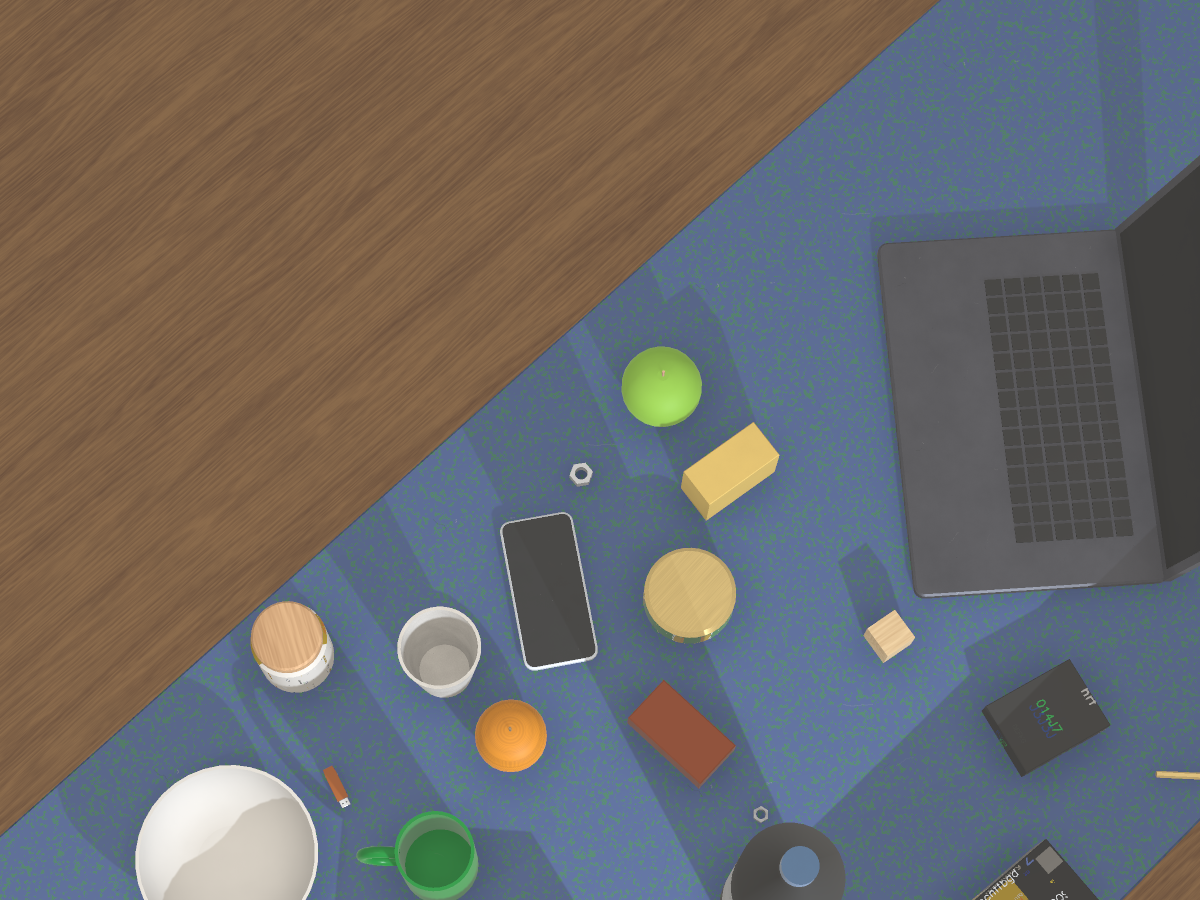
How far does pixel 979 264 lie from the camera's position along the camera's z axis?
235.3cm

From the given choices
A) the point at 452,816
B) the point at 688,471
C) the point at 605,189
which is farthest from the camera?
the point at 605,189

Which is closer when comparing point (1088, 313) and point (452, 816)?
point (452, 816)

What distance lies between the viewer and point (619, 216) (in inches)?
125.33

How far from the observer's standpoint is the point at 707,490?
7.336 ft

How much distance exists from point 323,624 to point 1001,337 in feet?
2.311

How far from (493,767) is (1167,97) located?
94.8 centimetres

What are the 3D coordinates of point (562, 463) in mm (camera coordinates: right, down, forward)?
(-36, 13, 2302)

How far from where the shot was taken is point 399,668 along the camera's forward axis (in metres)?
2.244

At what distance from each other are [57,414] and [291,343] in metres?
0.310

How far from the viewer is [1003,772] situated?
2.225 meters

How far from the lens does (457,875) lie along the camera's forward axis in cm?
218.7

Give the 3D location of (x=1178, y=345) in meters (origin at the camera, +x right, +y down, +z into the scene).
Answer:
(0.534, -0.096, 2.238)

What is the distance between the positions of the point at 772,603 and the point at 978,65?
0.593 meters

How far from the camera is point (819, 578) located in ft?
7.462

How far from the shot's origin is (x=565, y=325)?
3139 millimetres

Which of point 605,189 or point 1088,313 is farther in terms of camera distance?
point 605,189
